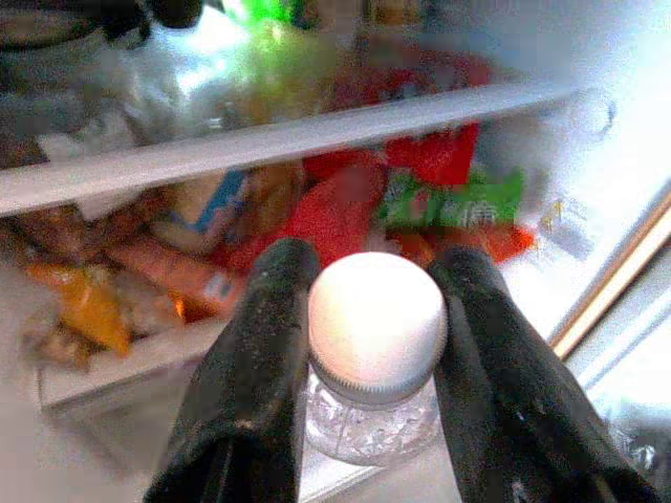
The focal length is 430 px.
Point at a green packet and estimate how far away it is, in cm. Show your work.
Position in the image: (413, 203)
Edge pixels: (384, 198), (520, 198)
Apparent size = 520 − 384 = 136 px
Physical size ≈ 15.0 cm
Depth = focal length × physical size / apparent size = 430 × 15.0 / 136 = 47.4 cm
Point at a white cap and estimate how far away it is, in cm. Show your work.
Position in the image: (375, 308)
Edge pixels: (377, 253), (377, 403)
Apparent size = 403 − 253 = 150 px
Physical size ≈ 2.9 cm
Depth = focal length × physical size / apparent size = 430 × 2.9 / 150 = 8.3 cm
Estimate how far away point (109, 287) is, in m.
0.42
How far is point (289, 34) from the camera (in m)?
0.49
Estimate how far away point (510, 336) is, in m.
0.07
